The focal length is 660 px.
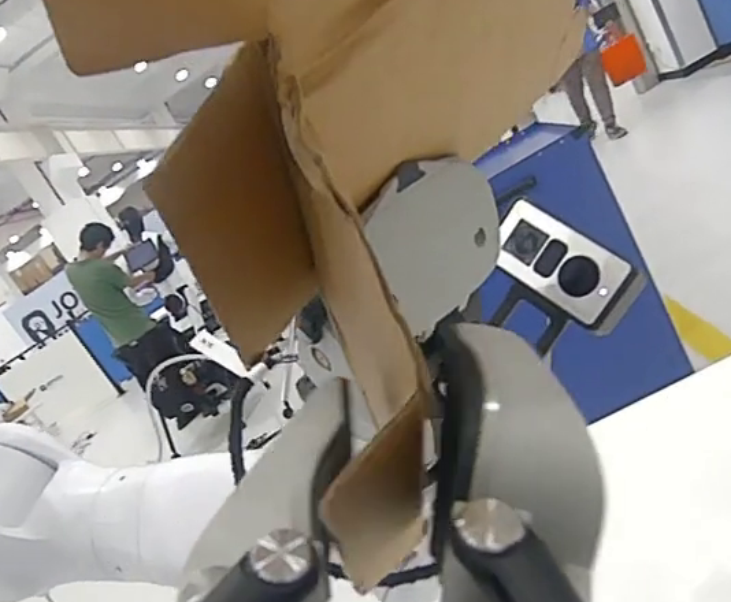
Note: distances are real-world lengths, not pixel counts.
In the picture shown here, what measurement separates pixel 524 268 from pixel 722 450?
35.0 centimetres

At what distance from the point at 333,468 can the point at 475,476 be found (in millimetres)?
26

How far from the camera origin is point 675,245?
277.8 cm

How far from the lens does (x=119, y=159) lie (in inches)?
238.06

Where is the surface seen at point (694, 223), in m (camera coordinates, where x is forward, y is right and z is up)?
(2.870, 1.448, 0.324)

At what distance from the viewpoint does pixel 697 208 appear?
9.893 feet

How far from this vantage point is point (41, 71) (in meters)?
6.188

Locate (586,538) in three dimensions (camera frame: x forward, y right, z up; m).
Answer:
(0.093, 0.034, -0.035)

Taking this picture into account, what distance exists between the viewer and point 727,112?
13.503ft

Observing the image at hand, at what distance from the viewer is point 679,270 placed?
258.2cm

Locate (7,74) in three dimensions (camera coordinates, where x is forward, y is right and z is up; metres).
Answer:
(6.103, -3.182, 2.057)

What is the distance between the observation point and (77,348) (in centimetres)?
518.2

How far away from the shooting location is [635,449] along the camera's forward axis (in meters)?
0.583

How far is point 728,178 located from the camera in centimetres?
314.5
